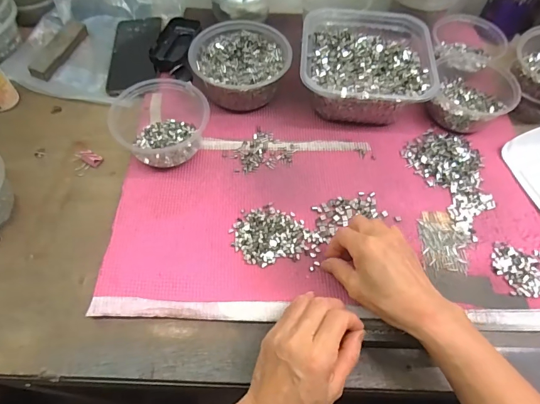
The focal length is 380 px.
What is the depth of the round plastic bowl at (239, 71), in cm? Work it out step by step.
Endpoints: (187, 60), (292, 60)
Physical size ≈ 14.8 cm
Size in pixels = 292 − 187 = 105 px
Distance = focal length × physical size ÷ size in pixels = 380 × 14.8 ÷ 105 = 53.6 cm
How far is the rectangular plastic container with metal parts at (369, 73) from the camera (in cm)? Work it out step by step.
Endpoints: (299, 68), (437, 68)
Physical size ≈ 19.4 cm
Size in pixels = 437 − 299 = 138 px
Distance = focal length × physical size ÷ size in pixels = 380 × 19.4 ÷ 138 = 53.4 cm
